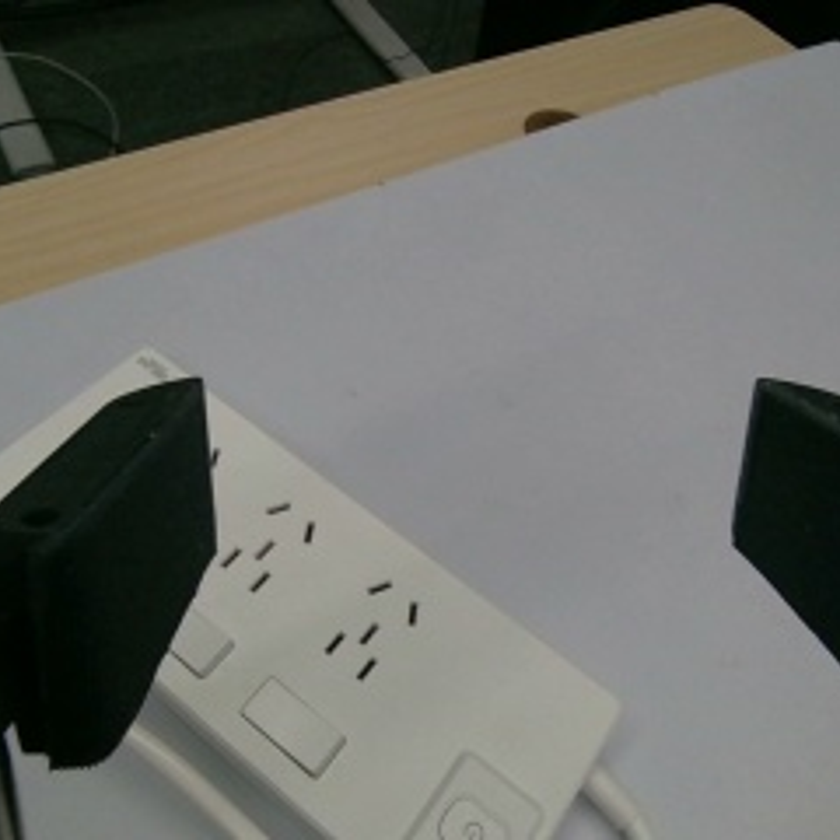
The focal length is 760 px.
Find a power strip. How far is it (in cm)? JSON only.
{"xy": [358, 677], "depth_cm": 23.1}
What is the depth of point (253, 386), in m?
0.31
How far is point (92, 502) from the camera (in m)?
0.07
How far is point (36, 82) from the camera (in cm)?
147.8
